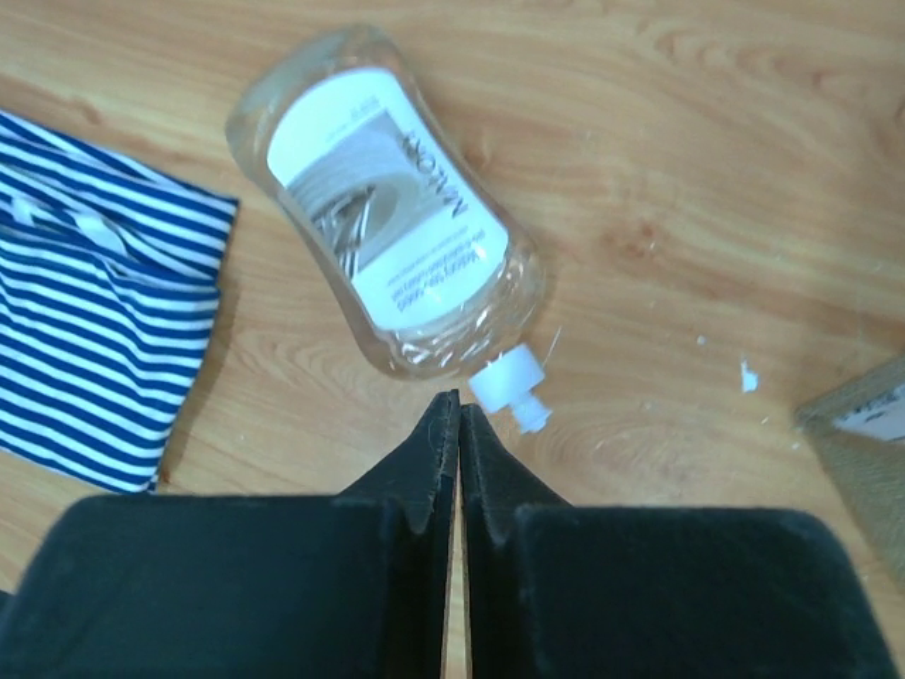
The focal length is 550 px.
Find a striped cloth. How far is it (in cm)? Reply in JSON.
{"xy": [85, 297], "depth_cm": 27.5}
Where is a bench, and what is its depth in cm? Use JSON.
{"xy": [680, 170], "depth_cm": 26.7}
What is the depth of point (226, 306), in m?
0.287
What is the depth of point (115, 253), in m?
0.271
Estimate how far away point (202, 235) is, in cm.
27.7
